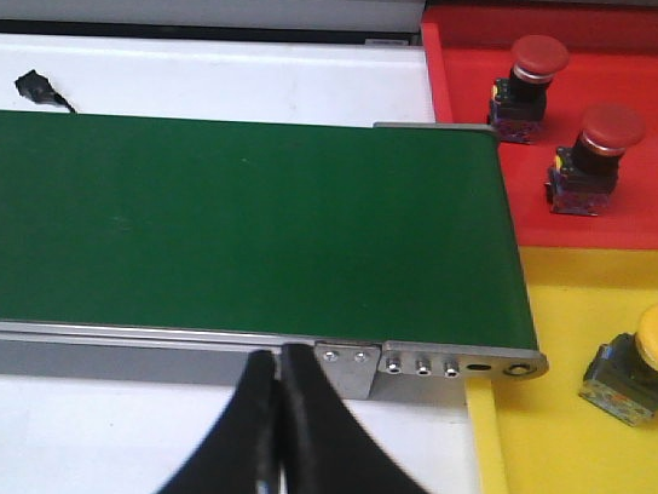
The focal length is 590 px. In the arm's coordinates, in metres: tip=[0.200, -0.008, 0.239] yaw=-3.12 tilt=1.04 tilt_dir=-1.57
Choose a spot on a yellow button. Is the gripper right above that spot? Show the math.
Yellow button: pixel (650, 335)
Going straight down, the gripper lands: below the image
Offset right in the image ≈ 0.178 m
Offset up in the image ≈ 0.091 m
Image right, in the arm's axes = (cos(yaw), sin(yaw)) = (cos(-3.12), sin(-3.12)) = (-1.000, -0.022)
Image up, in the arm's axes = (-sin(yaw), cos(yaw)) = (0.022, -1.000)
Move = offset right × image right + offset up × image up = 0.178 × (-1.000, -0.022) + 0.091 × (0.022, -1.000) = (-0.176, -0.095) m
Goal = tip + move = (0.200, -0.008) + (-0.176, -0.095) = (0.024, -0.103) m
Distance to move = √((-0.176)² + (-0.095)²) = 0.200 m
Lined up (within 0.02 m)? 0.200 ≥ 0.02, so no
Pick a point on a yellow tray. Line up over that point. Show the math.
Yellow tray: pixel (564, 469)
Going straight down, the gripper lands: below the image
Offset right in the image ≈ 0.155 m
Offset up in the image ≈ 0.053 m
Image right, in the arm's axes = (cos(yaw), sin(yaw)) = (cos(-3.12), sin(-3.12)) = (-1.000, -0.022)
Image up, in the arm's axes = (-sin(yaw), cos(yaw)) = (0.022, -1.000)
Move = offset right × image right + offset up × image up = 0.155 × (-1.000, -0.022) + 0.053 × (0.022, -1.000) = (-0.154, -0.056) m
Goal = tip + move = (0.200, -0.008) + (-0.154, -0.056) = (0.046, -0.064) m
Distance to move = √((-0.154)² + (-0.056)²) = 0.164 m
Already lined up (within 0.02 m)? 0.164 ≥ 0.02, so no
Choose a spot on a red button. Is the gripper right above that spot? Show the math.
Red button: pixel (540, 53)
Going straight down, the gripper lands: below the image
Offset right in the image ≈ 0.181 m
Offset up in the image ≈ 0.300 m
Image right, in the arm's axes = (cos(yaw), sin(yaw)) = (cos(-3.12), sin(-3.12)) = (-1.000, -0.022)
Image up, in the arm's axes = (-sin(yaw), cos(yaw)) = (0.022, -1.000)
Move = offset right × image right + offset up × image up = 0.181 × (-1.000, -0.022) + 0.300 × (0.022, -1.000) = (-0.174, -0.304) m
Goal = tip + move = (0.200, -0.008) + (-0.174, -0.304) = (0.026, -0.312) m
Distance to move = √((-0.174)² + (-0.304)²) = 0.350 m
Lined up (within 0.02 m)? 0.350 ≥ 0.02, so no
